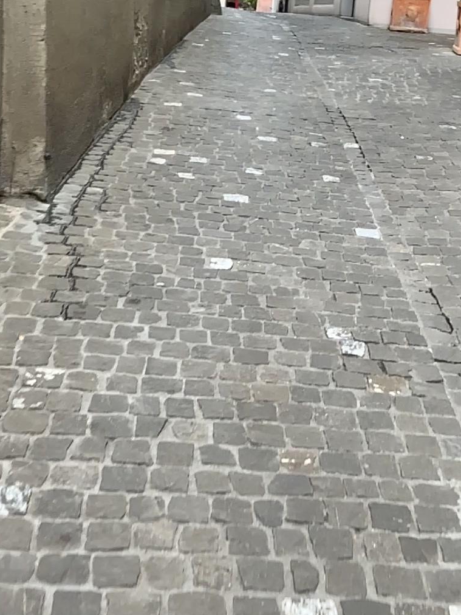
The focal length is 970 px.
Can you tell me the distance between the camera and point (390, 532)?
2.19 metres

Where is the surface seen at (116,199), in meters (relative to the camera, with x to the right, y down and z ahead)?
(-0.50, -0.47, 4.29)

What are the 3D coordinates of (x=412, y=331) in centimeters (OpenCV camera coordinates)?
(61, 8, 322)

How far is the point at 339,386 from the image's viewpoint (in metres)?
2.82

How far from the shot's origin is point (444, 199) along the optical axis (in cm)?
466

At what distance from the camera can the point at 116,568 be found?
198cm

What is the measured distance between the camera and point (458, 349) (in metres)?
3.12

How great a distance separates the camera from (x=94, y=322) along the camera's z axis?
3045 mm

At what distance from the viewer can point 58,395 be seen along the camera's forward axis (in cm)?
261

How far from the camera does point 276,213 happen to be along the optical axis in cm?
427

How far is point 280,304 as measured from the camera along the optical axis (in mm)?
3327

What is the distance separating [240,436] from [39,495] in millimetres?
555

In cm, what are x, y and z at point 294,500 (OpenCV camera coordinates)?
(15, 45, 227)
